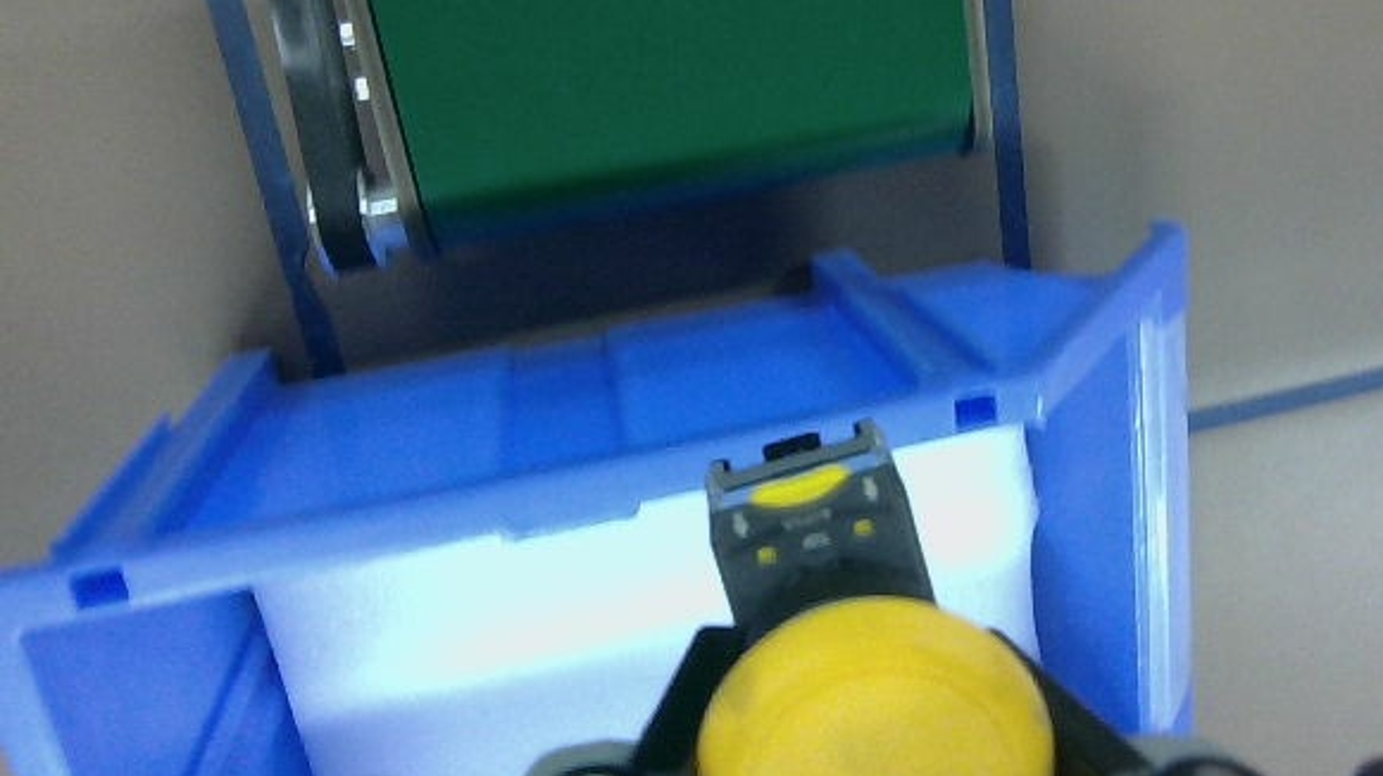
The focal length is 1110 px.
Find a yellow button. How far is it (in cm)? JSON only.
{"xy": [881, 727], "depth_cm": 12.3}
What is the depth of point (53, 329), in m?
0.343
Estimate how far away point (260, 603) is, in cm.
34.7
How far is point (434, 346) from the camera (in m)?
0.368
